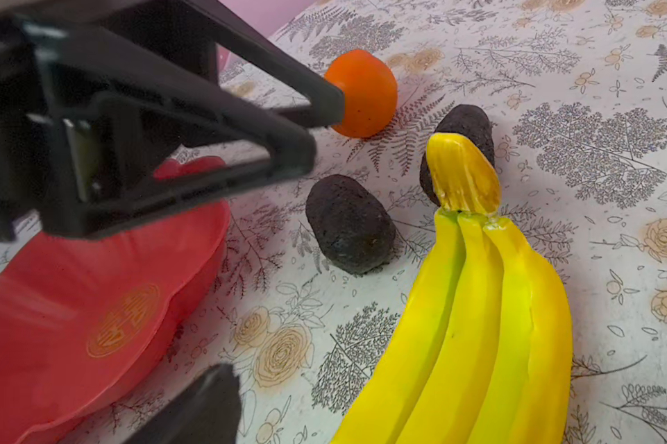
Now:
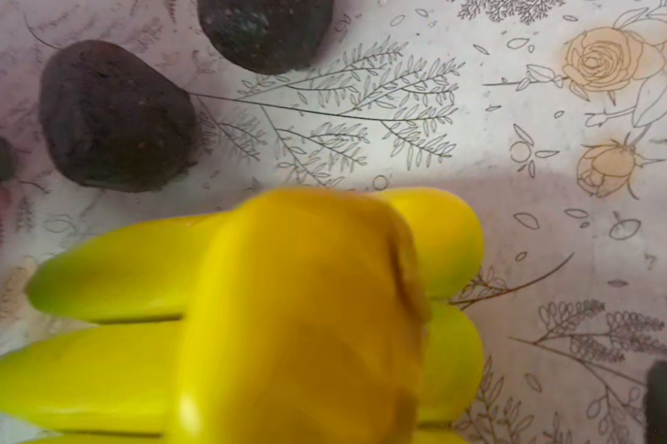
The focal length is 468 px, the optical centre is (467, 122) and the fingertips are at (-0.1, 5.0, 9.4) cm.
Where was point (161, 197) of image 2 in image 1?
[361, 281]
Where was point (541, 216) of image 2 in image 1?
[626, 329]
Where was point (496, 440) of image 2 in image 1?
out of view
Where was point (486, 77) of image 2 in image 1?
[592, 237]
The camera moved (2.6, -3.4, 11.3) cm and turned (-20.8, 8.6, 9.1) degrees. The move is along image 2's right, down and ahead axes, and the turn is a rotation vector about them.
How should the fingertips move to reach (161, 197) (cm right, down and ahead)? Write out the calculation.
Same point in image 1: (361, 281)
Lens distortion: small
Without the rotation = (361, 281) rotated by (20.8, -8.6, -9.1) degrees = (306, 128)
Parallax in x = 306 - 161 = 145 px
Pixels from centre = 306 - 467 = -161 px
Depth = (focal length * move right - pixels from centre * move ahead) / parallax = (468 * 2.6 - (-161) * 11.3) / 145 = (1216.8 - (-1819.3)) / 145 = 3036.1 / 145 = 20.9 cm
Right of the camera: about -13.6 cm
Down from the camera: about 3.1 cm
Offset = (right, down, depth) - fingertips = (-13.6, 3.1, 20.9) - (-0.1, 5.0, 9.4) = (-13.5, -1.9, 11.5) cm
Between the fingers? no
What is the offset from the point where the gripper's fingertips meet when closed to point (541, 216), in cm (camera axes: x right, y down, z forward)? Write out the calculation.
Same point in image 1: (626, 329)
Lens distortion: small, but non-square pixels can throw off triangulation
Depth: about 15.5 cm
Right of the camera: about 2.5 cm
Down from the camera: about 2.9 cm
Offset = (right, down, depth) - fingertips = (2.5, 2.9, 15.5) - (-0.1, 5.0, 9.4) = (2.6, -2.1, 6.1) cm
Between the fingers? no
